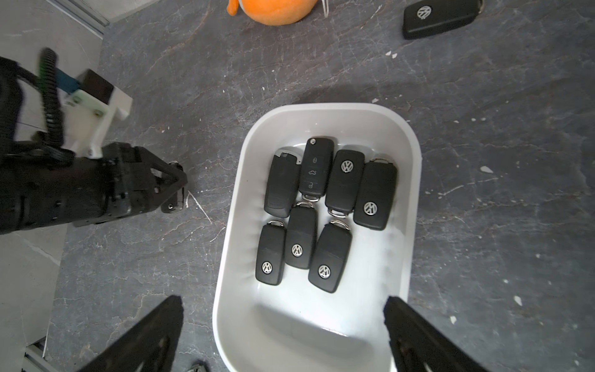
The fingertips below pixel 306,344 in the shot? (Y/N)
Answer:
N.
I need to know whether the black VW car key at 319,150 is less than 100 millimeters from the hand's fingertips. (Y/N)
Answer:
N.
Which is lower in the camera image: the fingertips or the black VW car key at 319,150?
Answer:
The fingertips.
